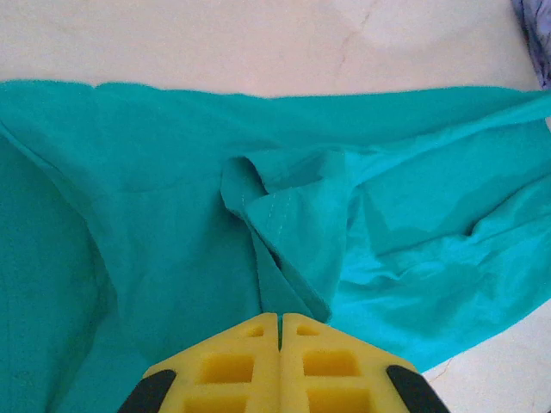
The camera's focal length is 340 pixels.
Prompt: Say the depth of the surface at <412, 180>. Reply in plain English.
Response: About 0.291 m.

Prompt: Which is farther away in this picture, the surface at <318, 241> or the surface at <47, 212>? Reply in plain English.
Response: It would be the surface at <318, 241>.

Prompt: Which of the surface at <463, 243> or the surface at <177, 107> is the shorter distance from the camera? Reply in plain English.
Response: the surface at <177, 107>

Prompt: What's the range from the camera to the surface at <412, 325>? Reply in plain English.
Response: 0.243 m, roughly.

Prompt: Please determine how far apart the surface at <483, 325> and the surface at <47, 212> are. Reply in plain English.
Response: roughly 0.324 m

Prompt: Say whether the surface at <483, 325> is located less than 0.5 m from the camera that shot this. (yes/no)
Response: Yes.

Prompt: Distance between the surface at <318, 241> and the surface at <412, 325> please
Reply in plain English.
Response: Roughly 0.110 m.

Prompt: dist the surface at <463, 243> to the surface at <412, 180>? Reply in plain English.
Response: Around 0.073 m, point to point.

